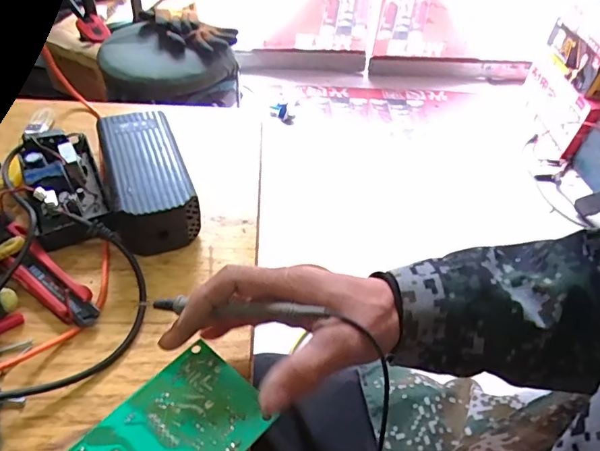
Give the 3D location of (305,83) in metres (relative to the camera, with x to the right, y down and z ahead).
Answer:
(0.020, -0.501, 1.629)

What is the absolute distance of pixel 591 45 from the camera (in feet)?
4.494

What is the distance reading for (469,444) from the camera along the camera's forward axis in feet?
1.338

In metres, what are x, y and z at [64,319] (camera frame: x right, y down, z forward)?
(-0.197, 0.078, 0.385)

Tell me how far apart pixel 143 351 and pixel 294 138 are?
3.989 ft

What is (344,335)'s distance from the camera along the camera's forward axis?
29.2 cm

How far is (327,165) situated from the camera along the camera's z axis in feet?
5.199

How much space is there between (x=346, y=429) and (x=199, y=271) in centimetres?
22.8

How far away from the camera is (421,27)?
1578mm

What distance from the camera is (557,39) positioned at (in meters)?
1.452

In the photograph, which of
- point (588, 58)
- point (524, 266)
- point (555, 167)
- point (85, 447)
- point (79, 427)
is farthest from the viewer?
point (555, 167)

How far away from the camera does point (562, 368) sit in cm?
35.2

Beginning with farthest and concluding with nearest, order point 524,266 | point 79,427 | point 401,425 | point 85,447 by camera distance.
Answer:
point 401,425
point 524,266
point 79,427
point 85,447

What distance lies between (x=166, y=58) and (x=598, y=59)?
1209 millimetres

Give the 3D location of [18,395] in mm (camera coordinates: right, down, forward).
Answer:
(-204, 123, 334)

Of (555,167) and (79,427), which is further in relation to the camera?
(555,167)

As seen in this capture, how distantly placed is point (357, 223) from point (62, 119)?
4.419 ft

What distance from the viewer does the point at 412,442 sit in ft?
1.492

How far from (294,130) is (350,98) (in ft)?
0.891

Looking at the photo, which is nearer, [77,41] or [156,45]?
[156,45]

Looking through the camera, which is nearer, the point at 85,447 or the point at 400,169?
the point at 85,447

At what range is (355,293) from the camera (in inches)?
12.52

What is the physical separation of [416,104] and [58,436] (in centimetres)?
155.6
